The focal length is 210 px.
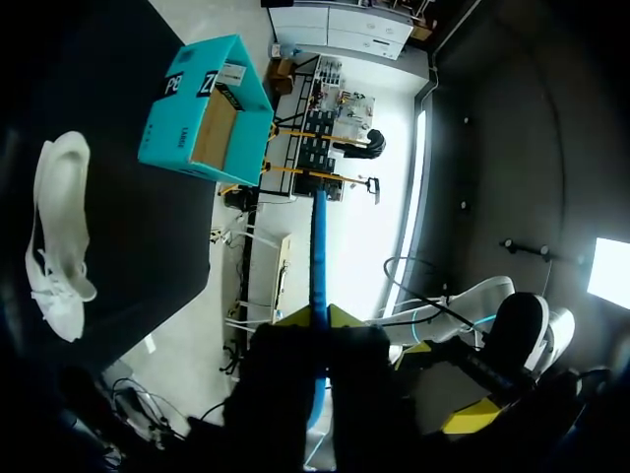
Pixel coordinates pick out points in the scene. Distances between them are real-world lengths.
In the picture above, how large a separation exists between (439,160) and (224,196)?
3.133 meters

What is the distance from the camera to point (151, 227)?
359mm

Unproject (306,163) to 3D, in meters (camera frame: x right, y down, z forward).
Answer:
(-0.173, -0.918, 2.669)

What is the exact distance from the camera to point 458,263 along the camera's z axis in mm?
2723

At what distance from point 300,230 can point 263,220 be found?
24.16 inches

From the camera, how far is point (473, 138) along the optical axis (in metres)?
2.401

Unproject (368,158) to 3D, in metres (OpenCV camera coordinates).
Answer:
(0.619, -0.929, 2.458)

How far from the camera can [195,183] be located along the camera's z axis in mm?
524

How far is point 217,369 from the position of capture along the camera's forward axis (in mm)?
2289

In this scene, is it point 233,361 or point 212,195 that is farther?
point 233,361

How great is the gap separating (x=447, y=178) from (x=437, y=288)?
5.846 feet

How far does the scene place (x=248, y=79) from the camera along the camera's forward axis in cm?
42.4

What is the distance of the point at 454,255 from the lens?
2.835 metres

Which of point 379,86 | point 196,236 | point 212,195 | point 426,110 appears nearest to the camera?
point 196,236

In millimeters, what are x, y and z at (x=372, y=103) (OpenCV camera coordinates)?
(896, -2161, 2954)

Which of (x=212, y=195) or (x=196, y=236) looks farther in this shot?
(x=212, y=195)

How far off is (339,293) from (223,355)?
2.146 meters

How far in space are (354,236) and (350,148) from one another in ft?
4.320

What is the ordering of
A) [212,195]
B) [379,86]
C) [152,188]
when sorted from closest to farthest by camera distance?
1. [152,188]
2. [212,195]
3. [379,86]

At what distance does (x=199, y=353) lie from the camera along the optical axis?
1.840 metres

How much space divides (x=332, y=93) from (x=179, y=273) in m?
3.398

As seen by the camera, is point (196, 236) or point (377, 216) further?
point (377, 216)

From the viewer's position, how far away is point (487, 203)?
2.229 m
